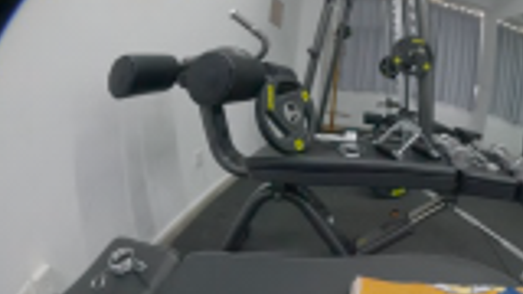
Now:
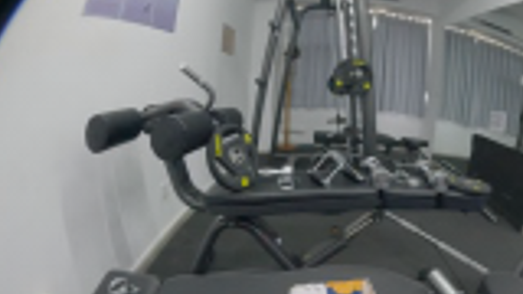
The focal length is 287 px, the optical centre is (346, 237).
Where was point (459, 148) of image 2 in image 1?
[506, 146]
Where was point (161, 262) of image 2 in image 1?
[188, 236]
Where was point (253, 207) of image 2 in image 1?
[308, 174]
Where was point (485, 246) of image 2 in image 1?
out of view
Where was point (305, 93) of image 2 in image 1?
[354, 75]
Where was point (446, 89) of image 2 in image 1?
[497, 84]
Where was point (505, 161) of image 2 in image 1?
out of view
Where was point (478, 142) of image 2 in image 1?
out of view
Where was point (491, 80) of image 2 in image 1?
out of view
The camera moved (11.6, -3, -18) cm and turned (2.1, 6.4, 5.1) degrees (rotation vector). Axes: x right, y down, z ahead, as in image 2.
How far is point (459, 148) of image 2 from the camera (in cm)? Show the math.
In image 1: (506, 146)
Lens distortion: too large to triangulate
Depth ≈ 512.6 cm
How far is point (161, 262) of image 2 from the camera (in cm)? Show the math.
In image 1: (188, 236)
Lens distortion: too large to triangulate
Depth ≈ 152.8 cm
